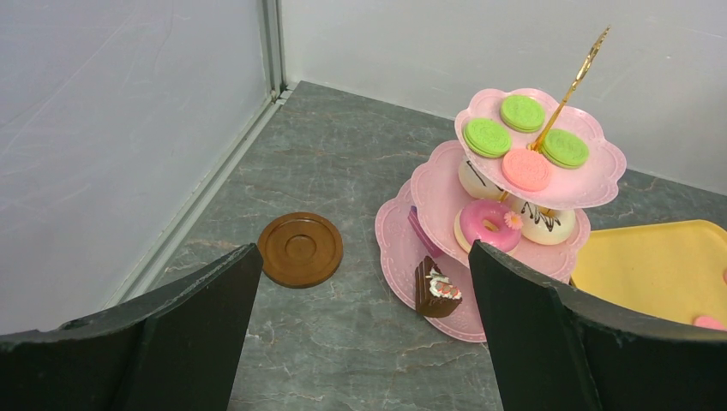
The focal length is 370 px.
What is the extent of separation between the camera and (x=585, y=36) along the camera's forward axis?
540 millimetres

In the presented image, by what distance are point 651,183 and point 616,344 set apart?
74.6cm

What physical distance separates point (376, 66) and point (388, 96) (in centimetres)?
6.2

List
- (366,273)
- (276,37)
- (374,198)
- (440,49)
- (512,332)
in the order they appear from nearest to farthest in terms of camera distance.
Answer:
(512,332), (366,273), (374,198), (440,49), (276,37)

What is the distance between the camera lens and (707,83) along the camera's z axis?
0.54m

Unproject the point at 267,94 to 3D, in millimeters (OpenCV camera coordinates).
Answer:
(-199, -218, 719)

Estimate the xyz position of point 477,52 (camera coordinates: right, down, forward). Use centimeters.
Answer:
(17.6, -25.0, 59.8)

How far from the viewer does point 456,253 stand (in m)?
0.38

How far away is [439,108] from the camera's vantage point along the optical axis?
0.69 meters

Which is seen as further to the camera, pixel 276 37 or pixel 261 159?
pixel 276 37

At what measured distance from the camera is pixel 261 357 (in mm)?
401

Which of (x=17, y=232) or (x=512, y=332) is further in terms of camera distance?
(x=17, y=232)

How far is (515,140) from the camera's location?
354 mm

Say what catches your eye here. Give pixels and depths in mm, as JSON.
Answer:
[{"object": "brown saucer", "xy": [299, 248], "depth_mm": 482}]

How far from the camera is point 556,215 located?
0.40 metres

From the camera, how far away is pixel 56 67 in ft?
1.05

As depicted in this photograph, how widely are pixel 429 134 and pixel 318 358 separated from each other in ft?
1.38
